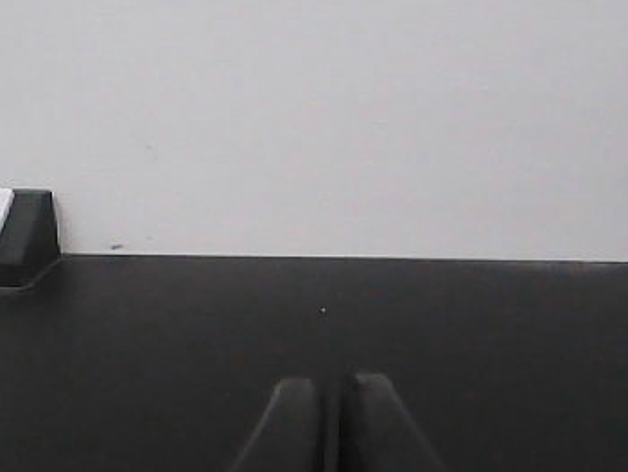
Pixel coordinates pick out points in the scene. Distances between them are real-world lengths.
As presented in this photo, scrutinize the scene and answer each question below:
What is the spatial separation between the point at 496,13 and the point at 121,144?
38.1 cm

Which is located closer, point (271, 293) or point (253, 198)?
point (271, 293)

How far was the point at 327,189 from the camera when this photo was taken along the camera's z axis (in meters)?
0.88

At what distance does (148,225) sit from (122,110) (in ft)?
0.40

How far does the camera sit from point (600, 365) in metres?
0.68

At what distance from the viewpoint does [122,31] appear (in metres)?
0.84

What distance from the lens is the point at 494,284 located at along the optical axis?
2.725 feet

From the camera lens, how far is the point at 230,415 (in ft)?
2.04

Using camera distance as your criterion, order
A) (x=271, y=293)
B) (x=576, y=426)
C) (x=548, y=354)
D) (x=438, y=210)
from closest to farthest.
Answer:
(x=576, y=426) → (x=548, y=354) → (x=271, y=293) → (x=438, y=210)

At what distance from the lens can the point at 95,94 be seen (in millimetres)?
868

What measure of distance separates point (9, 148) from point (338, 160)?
1.075 feet

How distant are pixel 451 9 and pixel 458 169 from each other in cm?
15.3

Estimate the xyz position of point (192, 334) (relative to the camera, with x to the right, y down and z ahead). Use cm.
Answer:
(-10.0, 8.2, 74.0)

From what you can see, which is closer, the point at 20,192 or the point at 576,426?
the point at 576,426

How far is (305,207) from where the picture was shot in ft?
2.93

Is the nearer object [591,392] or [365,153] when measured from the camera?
[591,392]

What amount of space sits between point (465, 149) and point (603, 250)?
6.87 inches

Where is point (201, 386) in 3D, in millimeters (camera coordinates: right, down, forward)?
(-82, 111, 658)

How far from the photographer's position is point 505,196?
2.861 feet

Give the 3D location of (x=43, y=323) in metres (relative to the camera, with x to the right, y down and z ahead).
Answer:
(-0.228, 0.074, 0.764)

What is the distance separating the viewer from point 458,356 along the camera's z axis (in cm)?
69.8

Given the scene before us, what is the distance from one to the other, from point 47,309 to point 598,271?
514mm

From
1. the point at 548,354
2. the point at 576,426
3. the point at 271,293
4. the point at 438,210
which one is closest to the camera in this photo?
the point at 576,426
